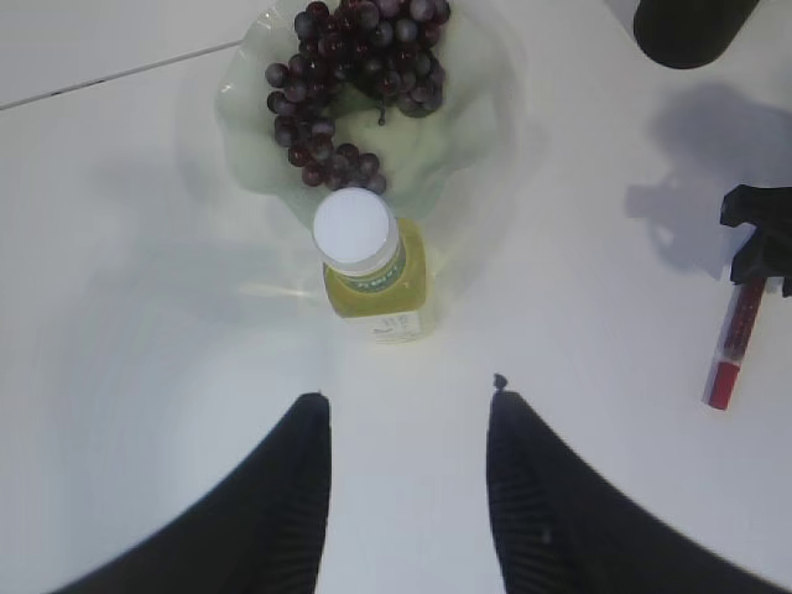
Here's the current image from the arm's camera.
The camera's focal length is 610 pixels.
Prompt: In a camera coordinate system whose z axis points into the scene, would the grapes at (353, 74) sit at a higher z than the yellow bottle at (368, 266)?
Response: Yes.

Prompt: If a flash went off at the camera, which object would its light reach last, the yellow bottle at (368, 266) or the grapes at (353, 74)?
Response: The grapes.

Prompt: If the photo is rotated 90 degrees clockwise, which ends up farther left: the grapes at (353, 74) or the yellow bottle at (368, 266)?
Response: The yellow bottle.

